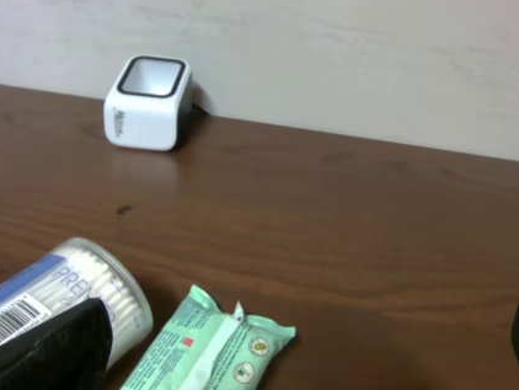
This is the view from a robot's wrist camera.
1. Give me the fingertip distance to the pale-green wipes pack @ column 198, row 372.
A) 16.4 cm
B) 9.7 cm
A)
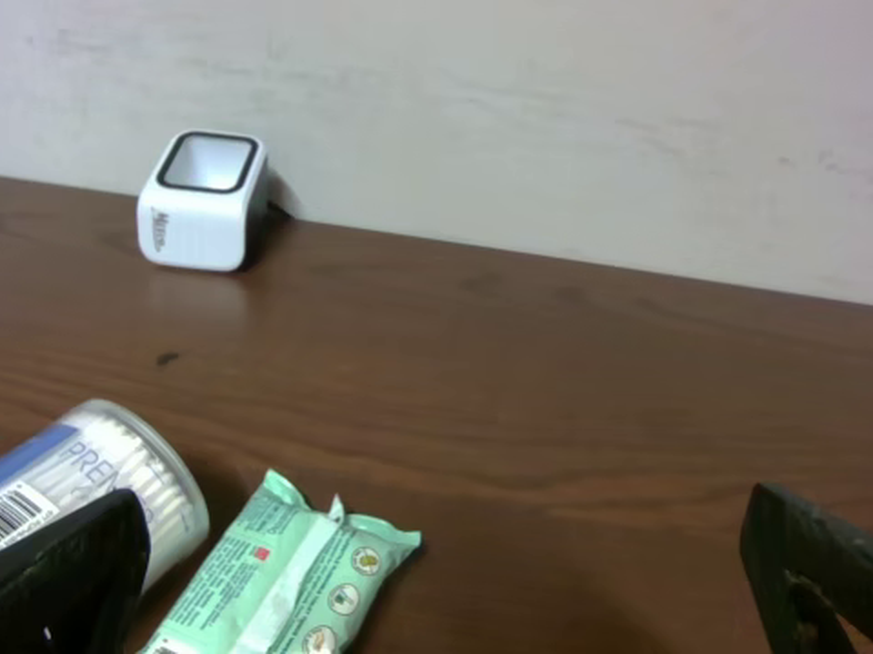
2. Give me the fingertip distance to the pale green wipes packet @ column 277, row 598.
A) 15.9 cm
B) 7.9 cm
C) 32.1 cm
A)
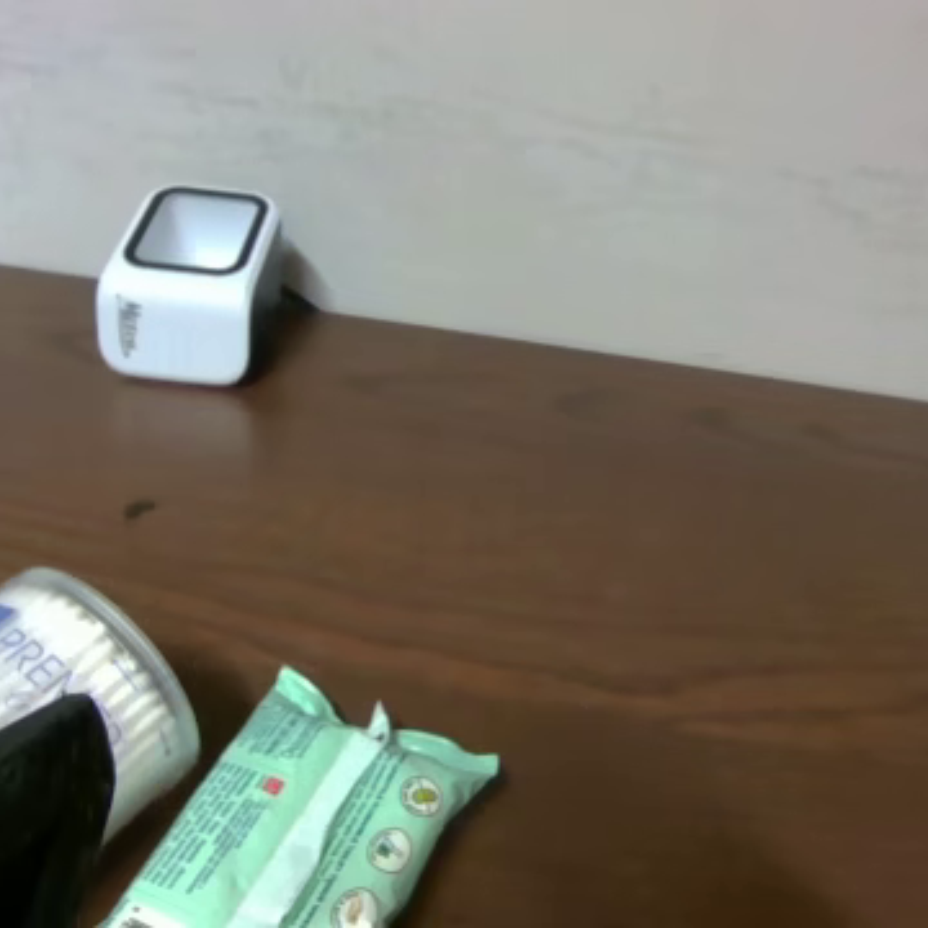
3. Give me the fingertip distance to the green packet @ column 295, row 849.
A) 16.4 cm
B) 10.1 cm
A)
